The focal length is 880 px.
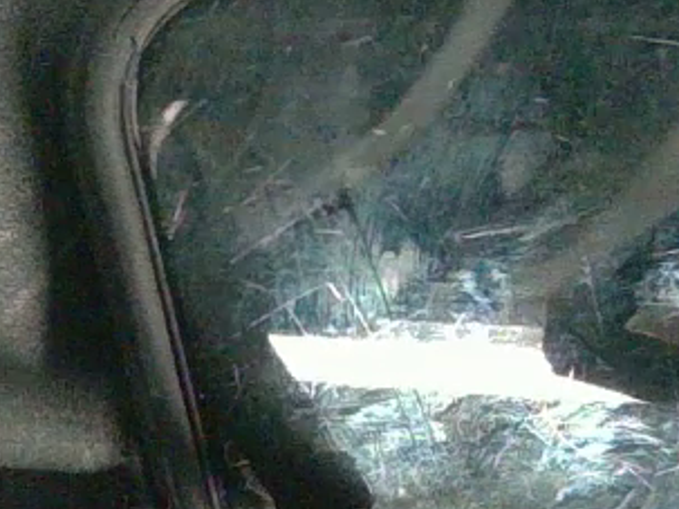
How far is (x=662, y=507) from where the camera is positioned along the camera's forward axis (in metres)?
0.121

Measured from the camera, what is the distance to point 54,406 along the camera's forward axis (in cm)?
8.5

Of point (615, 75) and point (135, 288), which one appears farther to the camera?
point (615, 75)

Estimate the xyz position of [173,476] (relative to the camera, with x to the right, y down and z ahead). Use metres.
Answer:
(-0.017, 0.022, 0.088)

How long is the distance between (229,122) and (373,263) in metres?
0.022

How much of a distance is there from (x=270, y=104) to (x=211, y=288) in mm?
18

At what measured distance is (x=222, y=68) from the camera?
79mm

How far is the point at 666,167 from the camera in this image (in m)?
0.109

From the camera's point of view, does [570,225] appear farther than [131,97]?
Yes

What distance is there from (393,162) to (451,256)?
0.013m

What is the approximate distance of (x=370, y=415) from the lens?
0.317 ft

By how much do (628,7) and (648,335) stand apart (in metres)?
0.040

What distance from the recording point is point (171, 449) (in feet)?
0.283

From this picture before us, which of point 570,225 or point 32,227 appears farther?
point 570,225

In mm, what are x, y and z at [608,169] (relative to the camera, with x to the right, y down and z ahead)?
(30, -10, 105)

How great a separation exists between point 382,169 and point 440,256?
1.3cm

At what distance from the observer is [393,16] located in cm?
8.7

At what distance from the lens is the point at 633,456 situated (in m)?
0.117

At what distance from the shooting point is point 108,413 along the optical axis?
0.294ft

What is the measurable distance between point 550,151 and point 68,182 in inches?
2.05

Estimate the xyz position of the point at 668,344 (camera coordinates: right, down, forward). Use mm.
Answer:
(41, 11, 116)
